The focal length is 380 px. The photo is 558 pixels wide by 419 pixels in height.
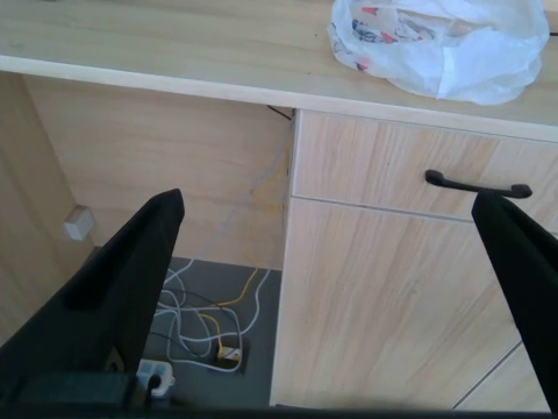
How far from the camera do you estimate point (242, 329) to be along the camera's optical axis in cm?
114.7

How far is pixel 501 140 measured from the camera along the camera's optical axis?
398 mm

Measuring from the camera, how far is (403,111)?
0.390 metres

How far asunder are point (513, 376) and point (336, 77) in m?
0.694

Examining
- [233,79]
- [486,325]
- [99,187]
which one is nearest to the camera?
[233,79]

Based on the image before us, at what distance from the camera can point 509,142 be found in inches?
15.72

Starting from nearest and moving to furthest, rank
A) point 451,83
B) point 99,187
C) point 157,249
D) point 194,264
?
point 157,249 < point 451,83 < point 99,187 < point 194,264

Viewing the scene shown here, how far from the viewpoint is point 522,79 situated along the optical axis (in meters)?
0.403

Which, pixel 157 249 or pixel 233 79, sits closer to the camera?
pixel 157 249

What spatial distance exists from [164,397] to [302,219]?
79.4 cm

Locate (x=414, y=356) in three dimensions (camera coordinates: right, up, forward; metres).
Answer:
(0.262, -0.285, 0.720)

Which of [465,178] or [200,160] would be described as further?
[200,160]

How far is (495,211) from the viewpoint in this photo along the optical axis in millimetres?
116

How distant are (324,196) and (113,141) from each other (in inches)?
30.11

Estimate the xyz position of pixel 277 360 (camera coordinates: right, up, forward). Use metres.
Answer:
(-0.004, -0.313, 0.791)

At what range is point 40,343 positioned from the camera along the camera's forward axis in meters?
0.072

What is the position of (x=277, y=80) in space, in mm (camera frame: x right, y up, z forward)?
(-2, 140, 419)

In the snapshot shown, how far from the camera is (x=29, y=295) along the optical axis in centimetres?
107.9

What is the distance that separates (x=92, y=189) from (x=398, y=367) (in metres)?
0.969

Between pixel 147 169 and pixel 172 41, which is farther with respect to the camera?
pixel 147 169

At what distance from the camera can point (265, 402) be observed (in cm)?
103.2

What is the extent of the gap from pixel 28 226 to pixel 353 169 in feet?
3.150

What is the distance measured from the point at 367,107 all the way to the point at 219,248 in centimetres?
95.3
